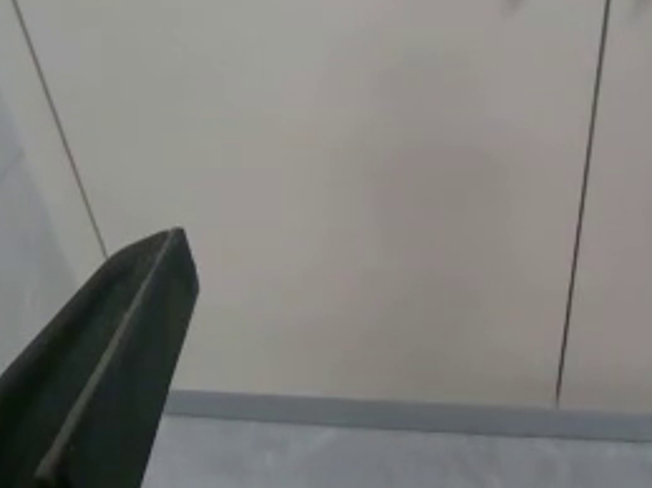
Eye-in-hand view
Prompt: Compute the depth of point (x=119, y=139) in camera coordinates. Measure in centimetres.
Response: 63.0cm

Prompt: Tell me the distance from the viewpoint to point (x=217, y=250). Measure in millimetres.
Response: 683mm

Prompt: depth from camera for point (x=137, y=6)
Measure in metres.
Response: 0.557m

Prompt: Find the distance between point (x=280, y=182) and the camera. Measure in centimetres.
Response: 62.7cm

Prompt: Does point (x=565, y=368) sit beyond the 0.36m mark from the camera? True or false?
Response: True

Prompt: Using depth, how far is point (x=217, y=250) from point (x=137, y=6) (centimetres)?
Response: 20.5cm

